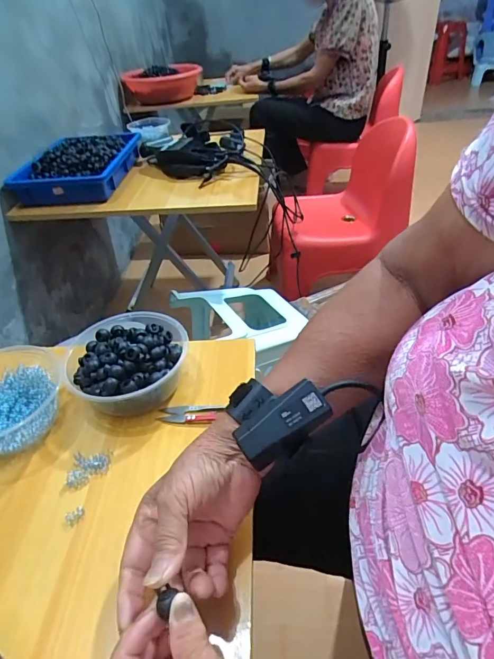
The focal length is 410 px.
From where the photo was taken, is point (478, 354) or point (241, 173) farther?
point (241, 173)

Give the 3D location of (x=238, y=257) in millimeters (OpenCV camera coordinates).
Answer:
(-34, -301, 1717)

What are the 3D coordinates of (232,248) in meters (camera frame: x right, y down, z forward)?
(-0.062, -0.342, 1.737)

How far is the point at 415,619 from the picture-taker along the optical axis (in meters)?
0.232

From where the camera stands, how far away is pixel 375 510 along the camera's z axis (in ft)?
0.893

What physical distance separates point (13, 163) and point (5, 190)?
0.517ft

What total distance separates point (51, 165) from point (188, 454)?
900mm

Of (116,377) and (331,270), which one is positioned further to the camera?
(331,270)

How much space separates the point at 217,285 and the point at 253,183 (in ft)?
2.121

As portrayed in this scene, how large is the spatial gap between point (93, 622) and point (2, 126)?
3.535 ft

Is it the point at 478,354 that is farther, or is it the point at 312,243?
the point at 312,243

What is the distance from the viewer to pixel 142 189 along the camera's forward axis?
1007 mm

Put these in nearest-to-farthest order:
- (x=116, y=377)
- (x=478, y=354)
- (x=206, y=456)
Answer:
(x=478, y=354)
(x=206, y=456)
(x=116, y=377)

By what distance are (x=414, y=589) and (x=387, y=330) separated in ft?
0.567

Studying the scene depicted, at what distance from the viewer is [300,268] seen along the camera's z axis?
1164 mm

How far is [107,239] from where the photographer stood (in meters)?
1.426

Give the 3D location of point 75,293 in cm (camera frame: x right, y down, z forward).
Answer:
(-53.3, -11.1, 127.1)

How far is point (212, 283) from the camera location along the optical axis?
5.360 ft

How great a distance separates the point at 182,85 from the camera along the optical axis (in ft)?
5.287

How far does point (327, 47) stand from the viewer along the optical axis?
5.311 ft

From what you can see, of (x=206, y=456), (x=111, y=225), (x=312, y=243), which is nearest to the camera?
(x=206, y=456)

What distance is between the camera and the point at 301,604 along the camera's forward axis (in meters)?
0.722

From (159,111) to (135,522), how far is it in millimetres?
1767
